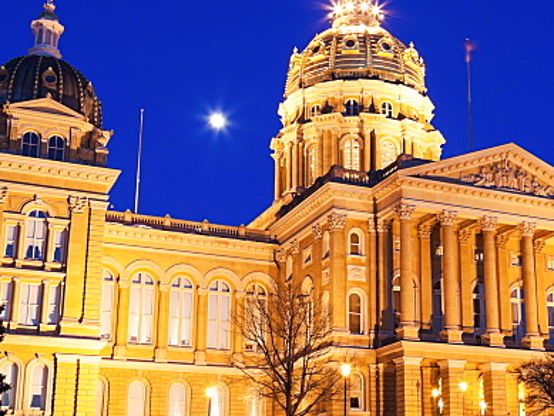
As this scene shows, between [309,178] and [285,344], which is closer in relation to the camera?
[285,344]

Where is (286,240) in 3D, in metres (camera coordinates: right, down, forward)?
(0.71, 2.19, 65.44)

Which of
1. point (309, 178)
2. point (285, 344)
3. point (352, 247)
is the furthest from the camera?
point (309, 178)

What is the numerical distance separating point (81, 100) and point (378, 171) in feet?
60.6

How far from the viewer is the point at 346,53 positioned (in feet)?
251

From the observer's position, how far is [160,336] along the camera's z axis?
6133 centimetres

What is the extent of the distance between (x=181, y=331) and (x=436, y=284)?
1690 cm

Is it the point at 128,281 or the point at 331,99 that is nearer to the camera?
the point at 128,281

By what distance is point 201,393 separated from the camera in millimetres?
60774

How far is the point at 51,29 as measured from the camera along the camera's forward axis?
63232mm

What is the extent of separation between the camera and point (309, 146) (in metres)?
73.2

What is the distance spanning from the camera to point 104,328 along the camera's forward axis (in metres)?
60.4

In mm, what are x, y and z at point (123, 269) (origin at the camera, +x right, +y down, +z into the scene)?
(-9775, 3994, 62283)

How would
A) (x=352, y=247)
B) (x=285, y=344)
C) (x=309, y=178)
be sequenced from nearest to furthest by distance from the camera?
(x=285, y=344) < (x=352, y=247) < (x=309, y=178)

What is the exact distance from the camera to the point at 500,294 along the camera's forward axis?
2236 inches

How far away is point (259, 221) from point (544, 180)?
23700mm

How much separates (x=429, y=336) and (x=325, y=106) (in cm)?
2576

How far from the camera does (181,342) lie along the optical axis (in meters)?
62.4

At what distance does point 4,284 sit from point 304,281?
59.4ft

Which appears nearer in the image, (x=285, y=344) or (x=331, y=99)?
(x=285, y=344)

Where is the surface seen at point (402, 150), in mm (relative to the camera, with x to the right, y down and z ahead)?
(9500, -4370, 72208)

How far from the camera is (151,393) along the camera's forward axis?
59898 millimetres

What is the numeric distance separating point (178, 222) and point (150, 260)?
3679mm
